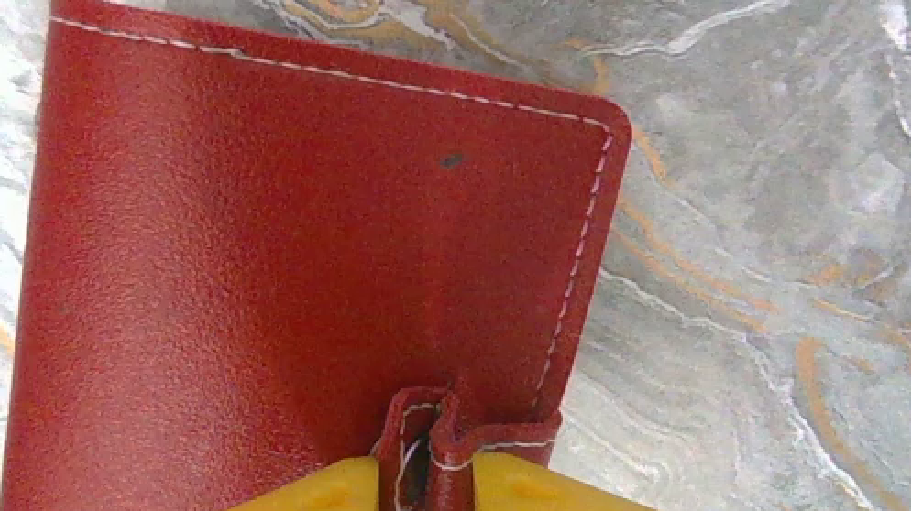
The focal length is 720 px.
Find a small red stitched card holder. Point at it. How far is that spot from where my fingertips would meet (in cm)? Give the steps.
Where the fingertips would meet: at (428, 491), depth ~ 9.3 cm
Small red stitched card holder: at (310, 255), depth ~ 9.4 cm
Ahead = object depth - fingertip depth = 9.4 - 9.3 = 0.1 cm
Right of the fingertips ~ -1.5 cm
Down from the fingertips ~ -3.1 cm
Total distance = sqrt(ahead**2 + right**2 + down**2) = sqrt(0.1**2 + (-1.5)**2 + (-3.1)**2) = 3.4 cm
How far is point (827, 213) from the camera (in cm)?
10.4
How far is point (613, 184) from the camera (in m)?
0.098
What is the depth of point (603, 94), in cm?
10.2
